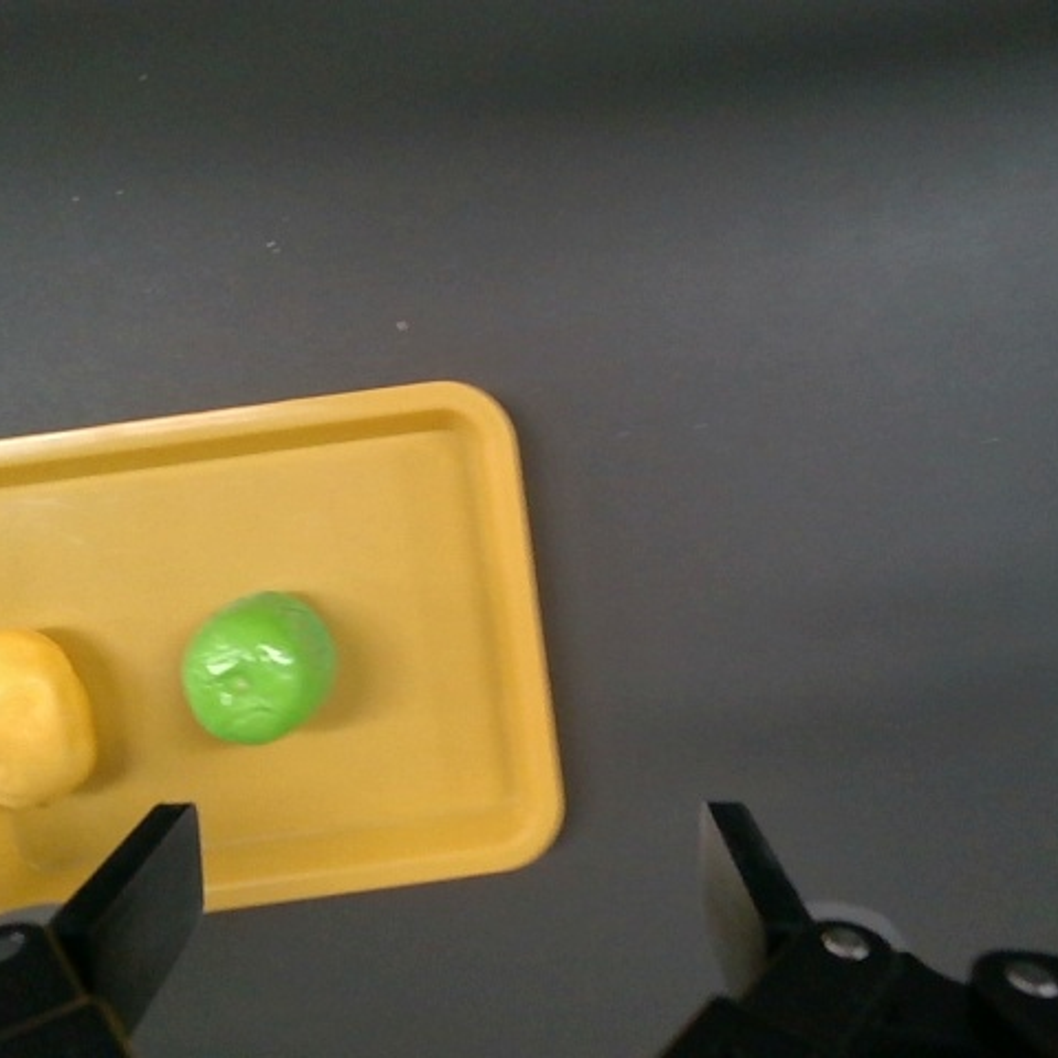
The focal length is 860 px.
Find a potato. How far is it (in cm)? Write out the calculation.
Pixel: (25, 717)
Opposite edges: (13, 631), (39, 805)
Size in the image = sqrt((39 - 13)**2 + (805 - 631)**2) = 176 px
Physical size ~ 8.6 cm
Distance from the camera = focal length * physical size / size in the image = 860 * 8.6 / 176 = 42.0 cm
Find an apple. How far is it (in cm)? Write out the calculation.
Pixel: (256, 664)
Opposite edges: (188, 704), (330, 633)
Size in the image = sqrt((330 - 188)**2 + (704 - 633)**2) = 159 px
Physical size ~ 7.8 cm
Distance from the camera = focal length * physical size / size in the image = 860 * 7.8 / 159 = 42.2 cm
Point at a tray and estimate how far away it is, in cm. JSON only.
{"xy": [439, 772], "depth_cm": 47.6}
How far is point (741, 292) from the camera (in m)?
0.463
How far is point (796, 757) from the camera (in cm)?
48.7
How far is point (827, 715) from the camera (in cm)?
48.6
